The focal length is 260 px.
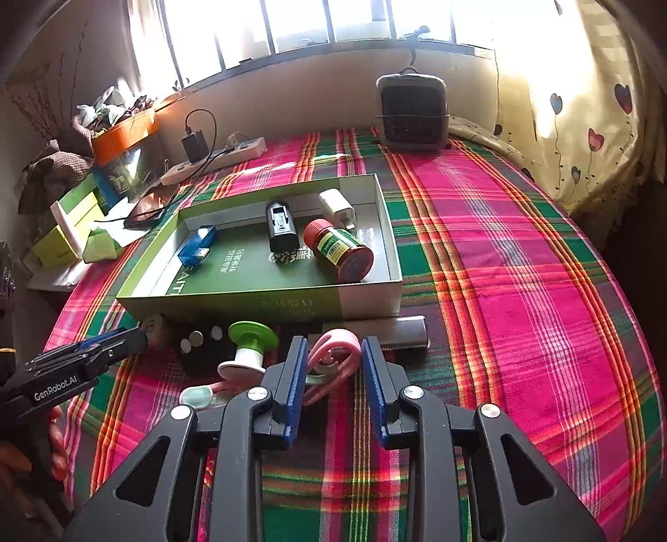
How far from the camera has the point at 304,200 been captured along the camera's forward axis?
0.856 feet

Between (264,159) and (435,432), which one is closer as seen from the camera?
(435,432)

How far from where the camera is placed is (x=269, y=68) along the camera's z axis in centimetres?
43.6

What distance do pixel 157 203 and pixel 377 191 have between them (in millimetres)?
390

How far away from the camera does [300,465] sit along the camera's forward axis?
0.11 m

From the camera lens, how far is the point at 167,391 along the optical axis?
14.9cm

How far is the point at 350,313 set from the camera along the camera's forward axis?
0.535 ft

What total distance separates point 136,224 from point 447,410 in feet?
1.50

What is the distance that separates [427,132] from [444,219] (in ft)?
0.67

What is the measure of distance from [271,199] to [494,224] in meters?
0.24

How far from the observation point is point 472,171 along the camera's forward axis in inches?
12.14

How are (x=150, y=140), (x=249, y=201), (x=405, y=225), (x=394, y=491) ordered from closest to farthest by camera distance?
1. (x=394, y=491)
2. (x=405, y=225)
3. (x=249, y=201)
4. (x=150, y=140)

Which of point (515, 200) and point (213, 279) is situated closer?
point (213, 279)

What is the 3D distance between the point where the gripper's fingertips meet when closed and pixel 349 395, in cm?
3.3

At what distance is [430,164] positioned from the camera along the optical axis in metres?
0.33

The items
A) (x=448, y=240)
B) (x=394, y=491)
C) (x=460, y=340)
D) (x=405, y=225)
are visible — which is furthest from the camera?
(x=405, y=225)

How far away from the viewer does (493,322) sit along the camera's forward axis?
0.15 m

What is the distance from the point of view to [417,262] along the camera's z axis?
20.1 centimetres

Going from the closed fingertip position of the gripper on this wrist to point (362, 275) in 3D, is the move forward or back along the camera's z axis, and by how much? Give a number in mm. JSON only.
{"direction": "forward", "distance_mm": 58}

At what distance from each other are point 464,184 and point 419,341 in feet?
0.79

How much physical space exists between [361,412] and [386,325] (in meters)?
0.06

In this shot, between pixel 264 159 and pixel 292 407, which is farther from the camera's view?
pixel 264 159

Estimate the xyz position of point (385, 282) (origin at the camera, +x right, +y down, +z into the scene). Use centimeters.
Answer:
(3.0, 0.1, 14.4)

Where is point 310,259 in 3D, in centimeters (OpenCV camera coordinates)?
(-1.8, -1.7, 21.8)

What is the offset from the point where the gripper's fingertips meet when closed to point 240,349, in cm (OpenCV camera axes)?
(-5.5, 0.4, 1.2)

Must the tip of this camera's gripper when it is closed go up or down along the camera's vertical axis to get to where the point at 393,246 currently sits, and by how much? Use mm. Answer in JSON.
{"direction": "up", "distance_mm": 59}

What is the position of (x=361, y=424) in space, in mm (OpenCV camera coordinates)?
(16, 79, 125)
